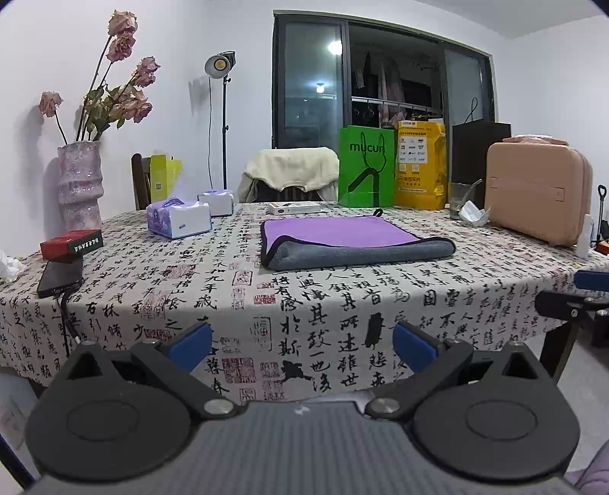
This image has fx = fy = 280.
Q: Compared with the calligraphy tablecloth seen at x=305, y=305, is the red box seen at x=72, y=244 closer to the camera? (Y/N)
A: N.
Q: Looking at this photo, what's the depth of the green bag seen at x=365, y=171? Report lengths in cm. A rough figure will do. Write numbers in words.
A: Eighty-nine centimetres.
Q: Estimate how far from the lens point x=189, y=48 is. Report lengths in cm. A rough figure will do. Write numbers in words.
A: One hundred forty-nine centimetres.
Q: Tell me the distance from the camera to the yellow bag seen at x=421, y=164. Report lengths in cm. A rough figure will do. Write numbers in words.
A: Eighty-seven centimetres.
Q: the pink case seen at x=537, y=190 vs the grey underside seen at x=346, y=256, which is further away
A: The pink case.
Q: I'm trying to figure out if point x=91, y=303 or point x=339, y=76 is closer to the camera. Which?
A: Point x=91, y=303.
